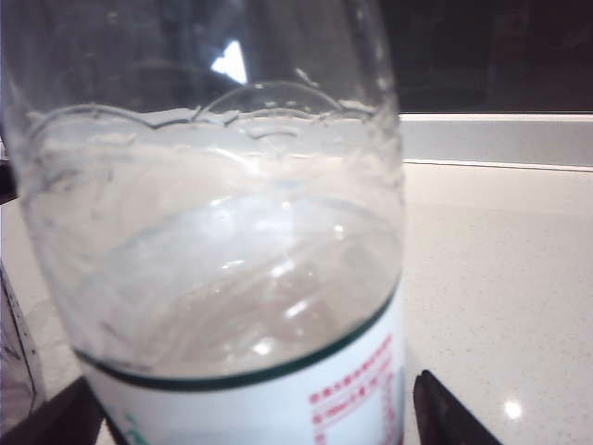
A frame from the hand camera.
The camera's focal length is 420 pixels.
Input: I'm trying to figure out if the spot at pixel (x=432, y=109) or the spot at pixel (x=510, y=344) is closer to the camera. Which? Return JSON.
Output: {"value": "spot at pixel (x=510, y=344)"}
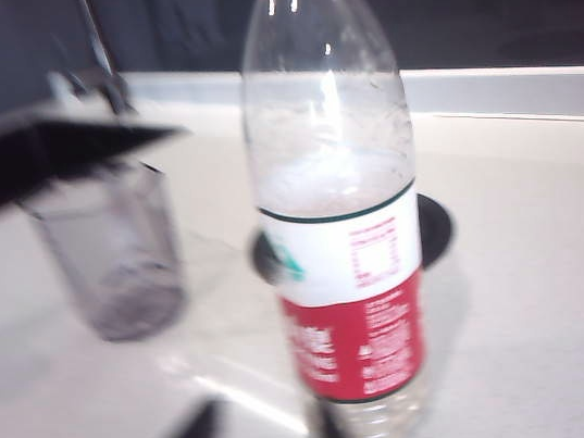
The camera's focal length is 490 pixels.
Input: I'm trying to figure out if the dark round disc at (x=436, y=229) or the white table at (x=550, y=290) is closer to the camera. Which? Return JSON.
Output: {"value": "white table"}
